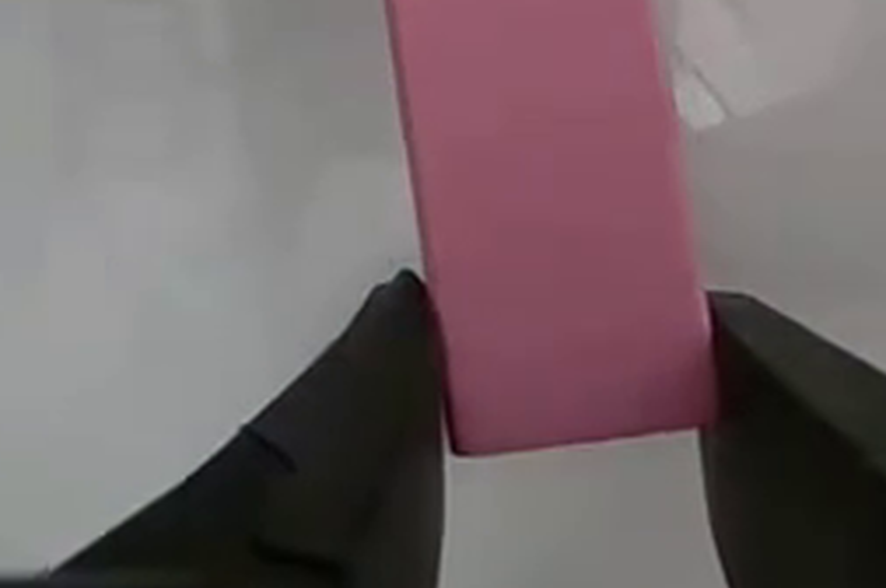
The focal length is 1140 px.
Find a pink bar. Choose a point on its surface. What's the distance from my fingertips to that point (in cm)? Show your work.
Where the fingertips would meet: at (550, 354), depth ≈ 10.9 cm
Pink bar: at (523, 19), depth ≈ 9.8 cm
Ahead = object depth - fingertip depth = 9.8 - 10.9 = -1.1 cm
Right of the fingertips ≈ -0.3 cm
Down from the fingertips ≈ -3.1 cm
Straight-line distance = √(ahead² + right² + down²) = √((-1.1)² + (-0.3)² + (-3.1)²) = 3.3 cm
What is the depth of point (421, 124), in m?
0.098
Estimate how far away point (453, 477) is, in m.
0.179
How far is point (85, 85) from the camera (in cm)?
16.0
